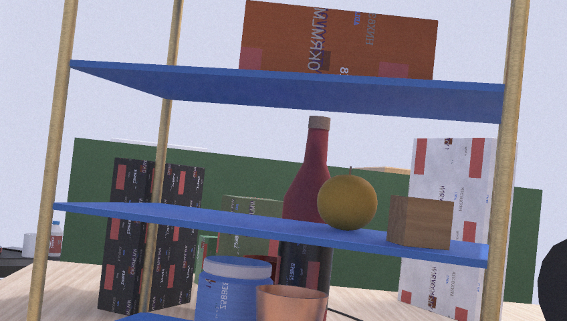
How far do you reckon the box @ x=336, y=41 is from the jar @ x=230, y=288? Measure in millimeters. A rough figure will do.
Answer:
287 mm or so.
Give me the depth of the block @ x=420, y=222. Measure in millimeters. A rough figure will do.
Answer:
622 mm, roughly.
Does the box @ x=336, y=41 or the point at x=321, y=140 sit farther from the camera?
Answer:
The point at x=321, y=140 is further away.
